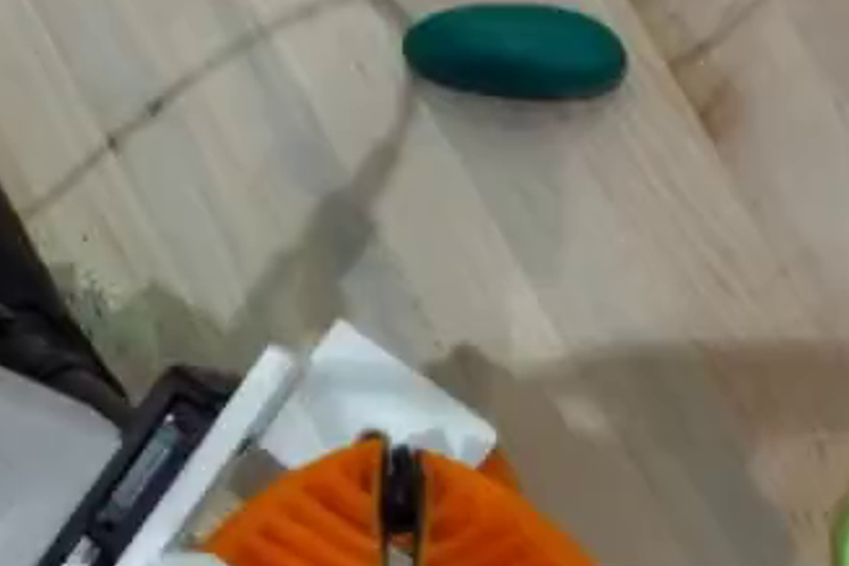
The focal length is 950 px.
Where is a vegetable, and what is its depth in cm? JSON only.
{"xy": [515, 48], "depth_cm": 37.3}
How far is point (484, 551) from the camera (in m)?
0.145
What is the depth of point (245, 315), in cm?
43.5
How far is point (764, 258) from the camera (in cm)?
38.2
